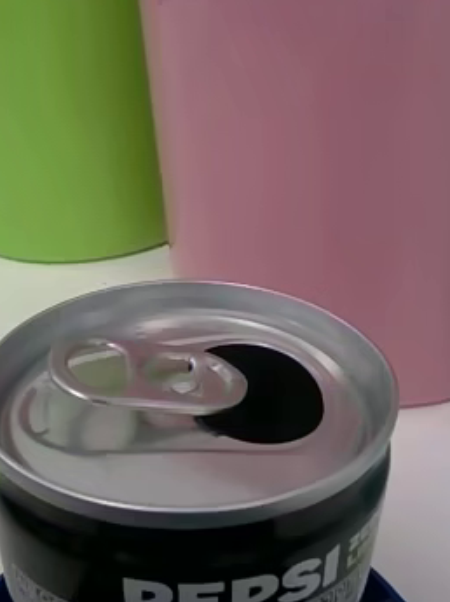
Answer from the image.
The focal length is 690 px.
**Compared to the spot at <292, 70>, how much farther from the lens is the spot at <187, 124>? Answer in millimeters. No need to be exact.**
32

**If I'm looking through this camera, how far away is the spot at <407, 231>? Answer in millimeters. No need to be exact.**
197

**Please determine whether the spot at <67, 163> is closer to the camera than the spot at <339, 250>.**
nope

**For this image, determine the depth of the spot at <103, 67>. Answer in millimeters. No need to be exact.**
281

**What depth would a depth sensor at the camera report for the spot at <192, 39>? Answer in millimeters. No need to be exact.**
193

**What's the as-the-crow-flies distance from the spot at <192, 39> to the spot at <67, 163>? Answer in millimeters. No need to be exact.**
124

**The spot at <187, 124> to the spot at <407, 231>, how far? Answer in millimeters. No need to be exact.**
72

